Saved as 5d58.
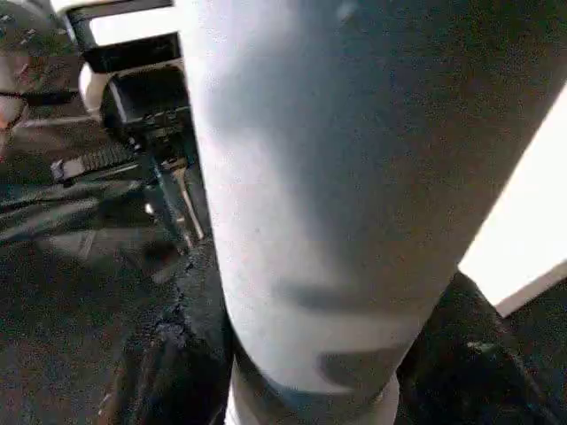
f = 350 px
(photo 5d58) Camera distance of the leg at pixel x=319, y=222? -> Relative to the camera, the leg at pixel x=319, y=222 sits at a depth of 4.9 cm.
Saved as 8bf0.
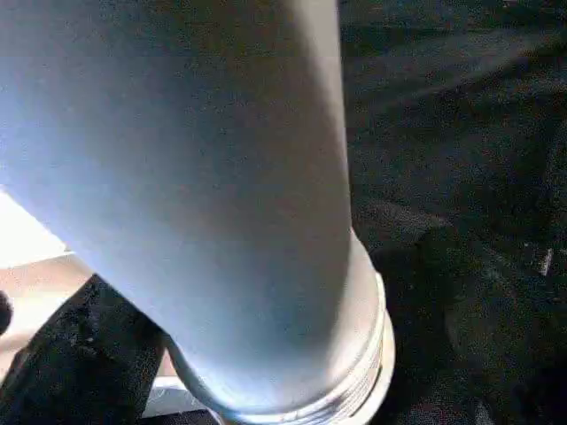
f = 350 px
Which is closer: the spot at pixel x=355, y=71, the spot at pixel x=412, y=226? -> Depth-wise, of the spot at pixel x=355, y=71 and the spot at pixel x=412, y=226, the nearer is the spot at pixel x=412, y=226.
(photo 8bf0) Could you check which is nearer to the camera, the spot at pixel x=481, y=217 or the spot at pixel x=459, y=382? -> In the depth comparison of the spot at pixel x=481, y=217 and the spot at pixel x=459, y=382, the closer one is the spot at pixel x=459, y=382.
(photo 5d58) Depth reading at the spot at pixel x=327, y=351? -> Along the camera's viewing axis, the spot at pixel x=327, y=351 is 6.6 cm out.
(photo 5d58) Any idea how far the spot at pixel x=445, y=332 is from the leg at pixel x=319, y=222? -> distance from the spot at pixel x=445, y=332 to the leg at pixel x=319, y=222 is roughly 3.9 cm
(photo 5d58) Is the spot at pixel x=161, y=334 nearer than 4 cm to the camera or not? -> No
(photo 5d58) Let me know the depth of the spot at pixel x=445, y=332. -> The distance from the camera to the spot at pixel x=445, y=332 comes out to 6.7 cm.
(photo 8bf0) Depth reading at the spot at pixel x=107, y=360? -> The estimated depth of the spot at pixel x=107, y=360 from the camera is 6.6 cm.
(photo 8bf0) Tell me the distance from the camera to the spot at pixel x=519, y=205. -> Seen from the camera, the spot at pixel x=519, y=205 lies at a depth of 16.9 cm.
